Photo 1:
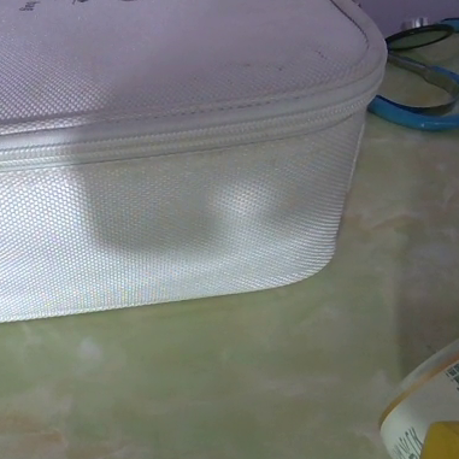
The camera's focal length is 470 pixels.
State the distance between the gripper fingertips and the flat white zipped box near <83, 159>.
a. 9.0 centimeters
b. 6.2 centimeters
a
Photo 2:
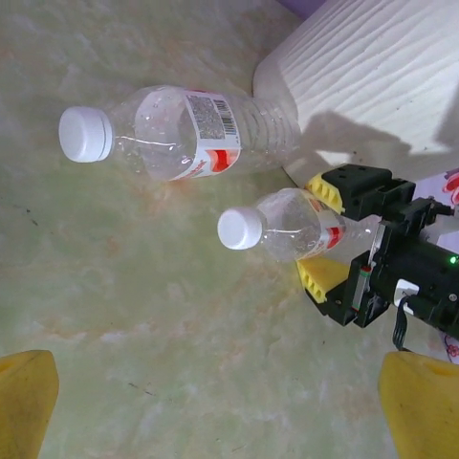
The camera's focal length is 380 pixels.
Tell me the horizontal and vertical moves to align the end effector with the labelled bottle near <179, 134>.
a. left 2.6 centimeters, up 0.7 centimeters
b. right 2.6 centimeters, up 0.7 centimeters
a
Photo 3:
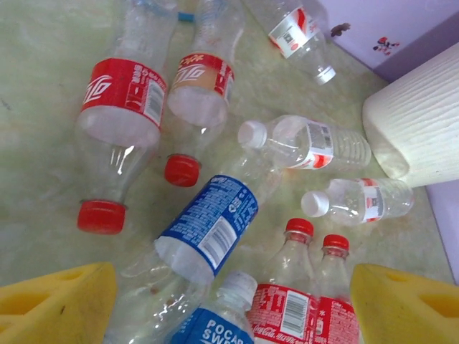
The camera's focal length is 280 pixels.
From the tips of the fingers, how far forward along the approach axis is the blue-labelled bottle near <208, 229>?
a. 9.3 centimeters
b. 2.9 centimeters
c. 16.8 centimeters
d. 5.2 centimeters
a
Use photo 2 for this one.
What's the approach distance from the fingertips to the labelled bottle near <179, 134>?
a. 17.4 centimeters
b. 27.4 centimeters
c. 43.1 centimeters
a
